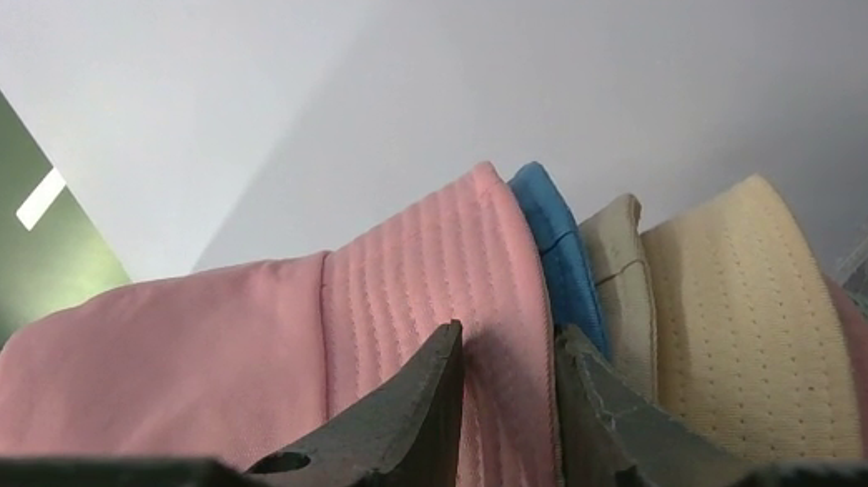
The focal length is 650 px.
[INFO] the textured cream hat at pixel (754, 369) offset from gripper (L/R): right: 5.9 centimeters
